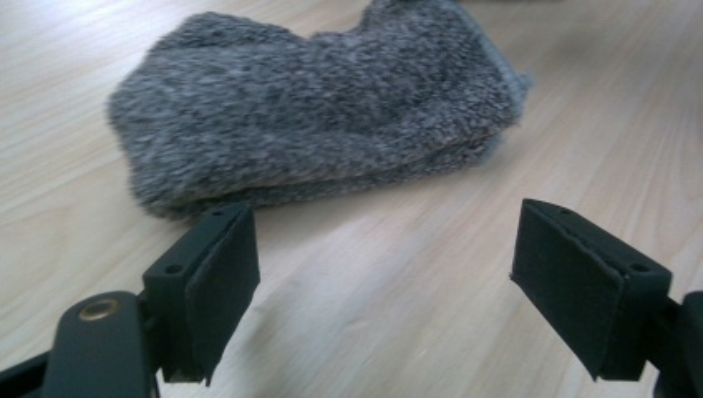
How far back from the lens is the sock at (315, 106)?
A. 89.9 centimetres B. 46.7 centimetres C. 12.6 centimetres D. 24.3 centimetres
C.
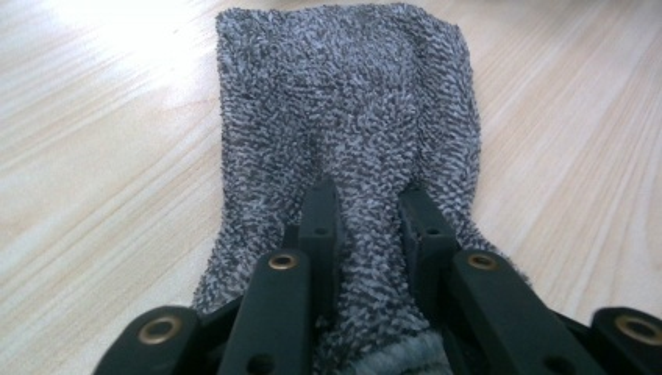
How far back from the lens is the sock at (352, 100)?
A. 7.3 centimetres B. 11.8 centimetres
B.
